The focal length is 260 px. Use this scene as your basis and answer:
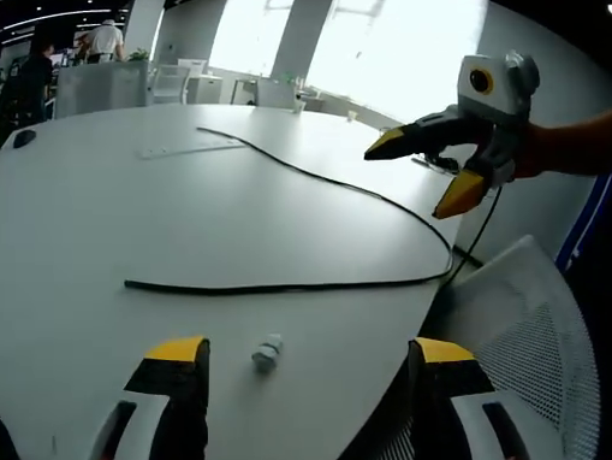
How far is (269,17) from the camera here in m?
3.014

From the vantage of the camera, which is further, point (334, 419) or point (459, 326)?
point (459, 326)

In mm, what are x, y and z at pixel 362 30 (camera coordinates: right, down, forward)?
(670, -2379, 2305)

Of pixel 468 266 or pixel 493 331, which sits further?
pixel 468 266

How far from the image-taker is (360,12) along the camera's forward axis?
222.6 cm

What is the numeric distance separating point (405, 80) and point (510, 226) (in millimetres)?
1846

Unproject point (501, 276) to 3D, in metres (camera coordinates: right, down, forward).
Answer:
(0.284, 0.068, 0.285)

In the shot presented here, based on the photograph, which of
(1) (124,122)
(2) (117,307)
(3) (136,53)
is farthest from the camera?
(3) (136,53)

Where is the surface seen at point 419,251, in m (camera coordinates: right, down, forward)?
(0.214, 0.040, 0.448)

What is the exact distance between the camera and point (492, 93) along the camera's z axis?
0.530ft

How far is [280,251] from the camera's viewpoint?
33.9 centimetres

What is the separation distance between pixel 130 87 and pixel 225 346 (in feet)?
3.759

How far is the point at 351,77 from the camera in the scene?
8.572 ft

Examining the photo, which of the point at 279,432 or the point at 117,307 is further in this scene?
the point at 117,307

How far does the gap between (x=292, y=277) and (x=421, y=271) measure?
22.7cm

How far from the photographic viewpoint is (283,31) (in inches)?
116.04

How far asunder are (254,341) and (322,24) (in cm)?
367.6

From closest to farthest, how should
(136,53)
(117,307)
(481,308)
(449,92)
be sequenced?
(117,307) < (481,308) < (449,92) < (136,53)

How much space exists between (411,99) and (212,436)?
286.7 centimetres

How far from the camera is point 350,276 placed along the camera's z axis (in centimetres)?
33.5

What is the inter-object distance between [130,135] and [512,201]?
273.4 cm

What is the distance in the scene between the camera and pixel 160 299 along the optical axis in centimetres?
21.9

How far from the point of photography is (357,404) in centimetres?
18.7
